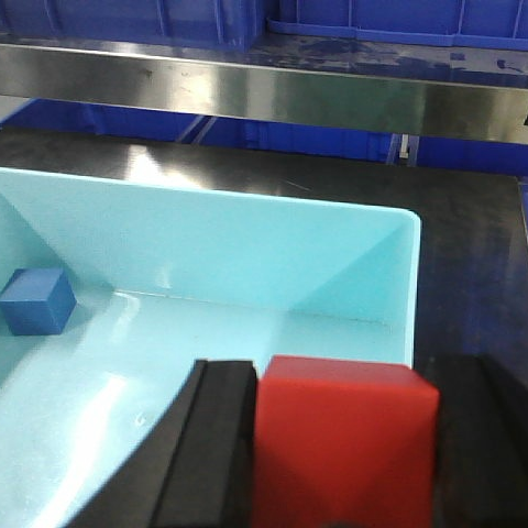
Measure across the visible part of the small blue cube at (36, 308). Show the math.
Real size: about 4.8 cm
Endpoints: (36, 268), (36, 334)
Size in pixels = 334 - 268 = 66 px
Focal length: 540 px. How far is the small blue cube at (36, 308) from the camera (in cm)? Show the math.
Distance = focal length * real size / size in pixels = 540 * 4.8 / 66 = 39.3 cm
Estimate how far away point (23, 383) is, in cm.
36.5
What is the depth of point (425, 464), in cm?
9.6
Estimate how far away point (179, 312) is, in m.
0.420
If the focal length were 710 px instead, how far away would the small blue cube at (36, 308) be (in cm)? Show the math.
Distance = focal length * real size / size in pixels = 710 * 4.8 / 66 = 51.6 cm
